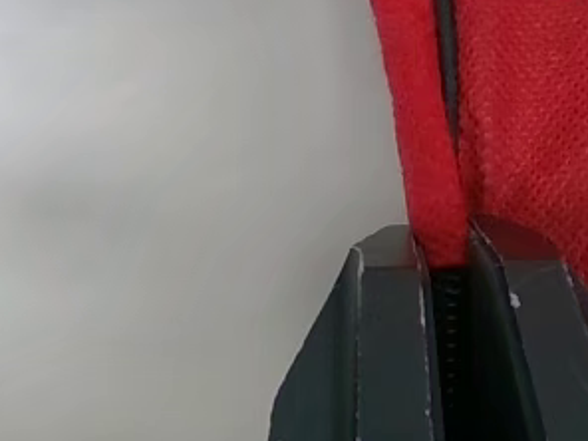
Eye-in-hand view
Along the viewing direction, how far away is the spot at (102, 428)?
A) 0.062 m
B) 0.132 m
B
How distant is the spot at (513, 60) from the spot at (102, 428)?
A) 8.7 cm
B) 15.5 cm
A
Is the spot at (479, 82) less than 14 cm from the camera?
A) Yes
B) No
A
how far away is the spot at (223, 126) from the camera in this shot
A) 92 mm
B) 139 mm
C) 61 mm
B
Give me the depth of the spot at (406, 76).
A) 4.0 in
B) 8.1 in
A
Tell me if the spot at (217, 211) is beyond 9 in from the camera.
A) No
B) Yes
A
